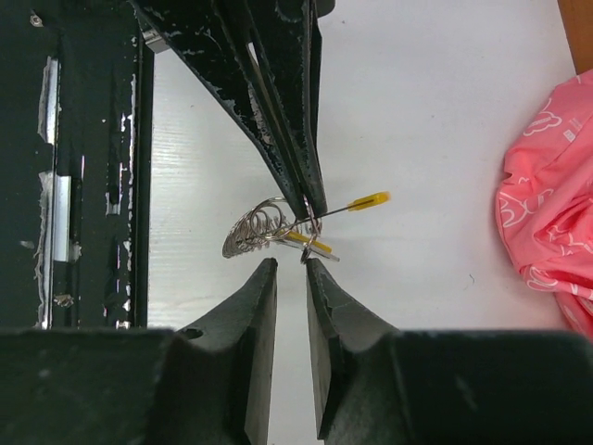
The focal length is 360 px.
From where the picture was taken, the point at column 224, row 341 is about 3 inches away.
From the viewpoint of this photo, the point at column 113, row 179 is 12 inches away.
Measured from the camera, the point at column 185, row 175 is 12 inches away.
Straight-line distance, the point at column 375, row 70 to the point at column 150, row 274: 11 inches.
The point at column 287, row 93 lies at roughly 4 inches from the camera.
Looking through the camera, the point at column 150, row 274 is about 12 inches away.
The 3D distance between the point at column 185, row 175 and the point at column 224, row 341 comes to 10 inches.
